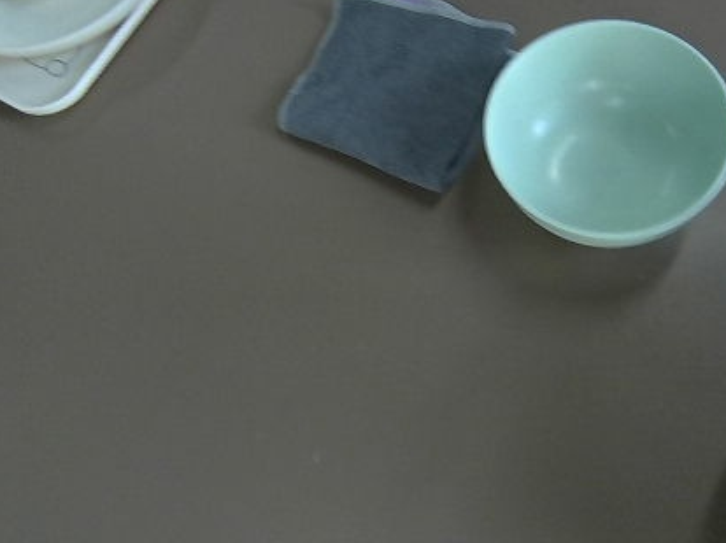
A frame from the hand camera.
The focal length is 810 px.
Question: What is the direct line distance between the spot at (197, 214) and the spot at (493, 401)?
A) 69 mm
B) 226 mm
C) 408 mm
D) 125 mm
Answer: B) 226 mm

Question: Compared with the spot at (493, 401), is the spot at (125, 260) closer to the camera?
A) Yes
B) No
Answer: B) No

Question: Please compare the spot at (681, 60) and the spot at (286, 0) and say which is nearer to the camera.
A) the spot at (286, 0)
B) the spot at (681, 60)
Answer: B) the spot at (681, 60)

